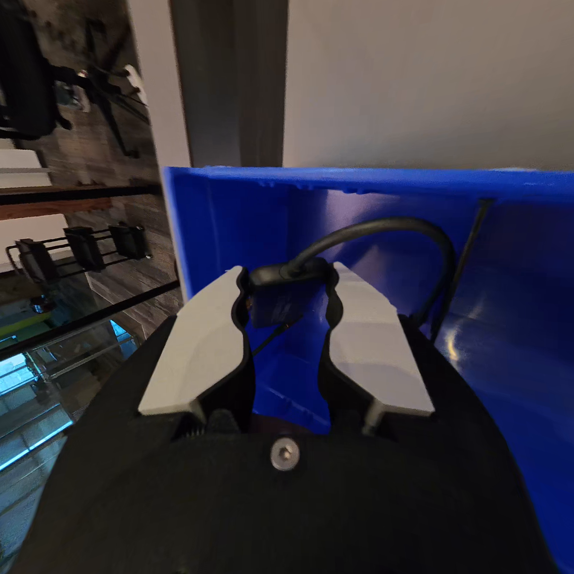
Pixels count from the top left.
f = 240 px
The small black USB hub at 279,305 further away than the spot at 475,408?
yes
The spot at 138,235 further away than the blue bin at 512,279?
yes
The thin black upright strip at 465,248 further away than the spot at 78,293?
no
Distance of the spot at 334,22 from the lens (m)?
I'd estimate 0.146 meters.
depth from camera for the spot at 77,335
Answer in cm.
About 357.7 centimeters from the camera.
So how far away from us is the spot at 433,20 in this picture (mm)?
Approximately 123 millimeters.
